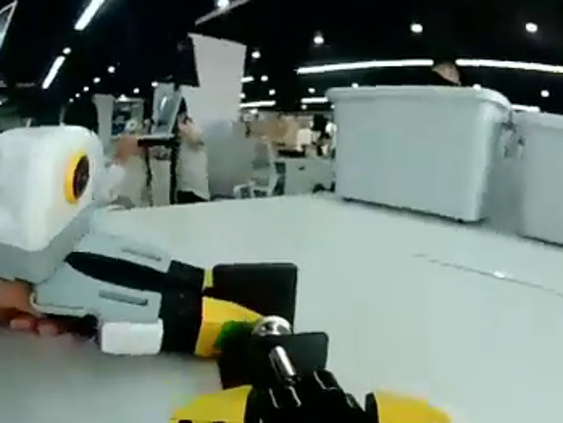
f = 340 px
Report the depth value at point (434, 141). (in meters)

Looks like 0.638 m.

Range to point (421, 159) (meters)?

Depth: 0.670 m.

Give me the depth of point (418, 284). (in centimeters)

Depth: 30.9 cm.

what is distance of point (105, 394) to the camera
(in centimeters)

Point (105, 394) sits about 13.3 cm away.

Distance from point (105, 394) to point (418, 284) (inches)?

~11.2 in

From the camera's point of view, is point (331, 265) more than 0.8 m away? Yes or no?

No

